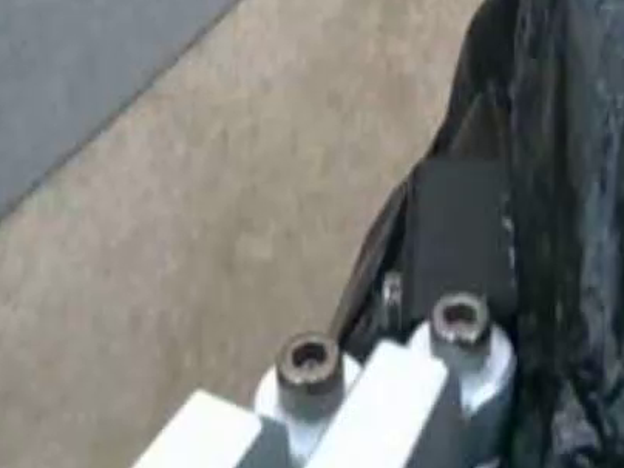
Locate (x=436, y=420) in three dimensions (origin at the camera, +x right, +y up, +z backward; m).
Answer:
(0.014, -0.016, -0.086)

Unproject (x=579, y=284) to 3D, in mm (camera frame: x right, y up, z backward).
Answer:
(33, -5, -89)

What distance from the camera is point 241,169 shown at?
0.564 meters

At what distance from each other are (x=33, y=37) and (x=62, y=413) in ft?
0.547

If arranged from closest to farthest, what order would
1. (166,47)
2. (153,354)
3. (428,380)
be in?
(428,380) < (153,354) < (166,47)

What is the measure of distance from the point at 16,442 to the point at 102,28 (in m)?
0.195

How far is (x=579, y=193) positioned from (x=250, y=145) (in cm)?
48.7

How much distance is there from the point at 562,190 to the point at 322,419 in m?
0.038

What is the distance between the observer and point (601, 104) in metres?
0.096

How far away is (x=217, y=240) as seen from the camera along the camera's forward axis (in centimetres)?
54.0

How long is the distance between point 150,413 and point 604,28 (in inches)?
16.78

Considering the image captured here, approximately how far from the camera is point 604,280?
0.293 ft

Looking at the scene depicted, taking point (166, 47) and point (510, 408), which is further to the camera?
point (166, 47)

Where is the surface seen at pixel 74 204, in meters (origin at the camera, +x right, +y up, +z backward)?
(-0.154, 0.016, -0.547)

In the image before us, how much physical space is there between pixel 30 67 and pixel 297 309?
0.646 ft

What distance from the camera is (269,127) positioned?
0.579 metres

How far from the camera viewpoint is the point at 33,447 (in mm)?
482

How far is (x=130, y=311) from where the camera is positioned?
0.518 meters

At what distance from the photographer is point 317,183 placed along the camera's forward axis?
562 mm

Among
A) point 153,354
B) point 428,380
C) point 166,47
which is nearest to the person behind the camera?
point 428,380

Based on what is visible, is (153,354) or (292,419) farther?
(153,354)

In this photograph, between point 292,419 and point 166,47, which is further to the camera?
point 166,47

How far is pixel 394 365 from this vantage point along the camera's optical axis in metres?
0.090
